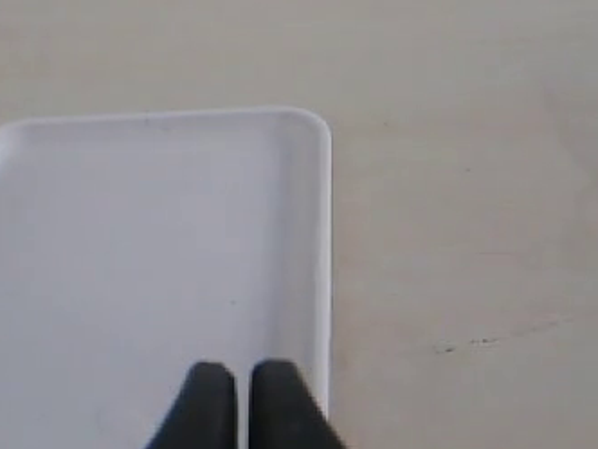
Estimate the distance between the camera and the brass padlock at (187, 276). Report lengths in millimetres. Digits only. Not in view.
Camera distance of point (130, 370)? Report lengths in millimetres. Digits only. 339
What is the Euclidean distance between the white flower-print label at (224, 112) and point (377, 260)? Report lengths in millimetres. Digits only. Not found.
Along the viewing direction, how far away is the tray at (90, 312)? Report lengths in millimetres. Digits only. 365
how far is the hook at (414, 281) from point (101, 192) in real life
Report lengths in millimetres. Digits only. Not in view.
